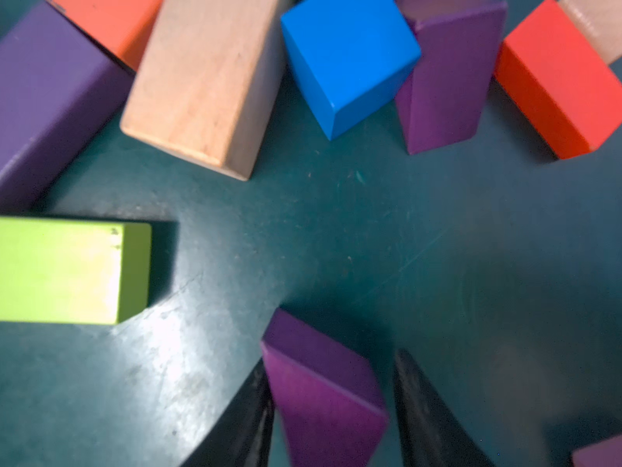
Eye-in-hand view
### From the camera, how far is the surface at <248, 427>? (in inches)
2.8 inches

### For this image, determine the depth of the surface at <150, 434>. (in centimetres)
10.4 centimetres

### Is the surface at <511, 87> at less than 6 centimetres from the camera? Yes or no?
no

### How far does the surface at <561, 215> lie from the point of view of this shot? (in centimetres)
10.0 centimetres

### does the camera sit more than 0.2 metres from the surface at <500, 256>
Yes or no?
no

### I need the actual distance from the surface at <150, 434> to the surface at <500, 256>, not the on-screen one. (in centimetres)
14.8 centimetres

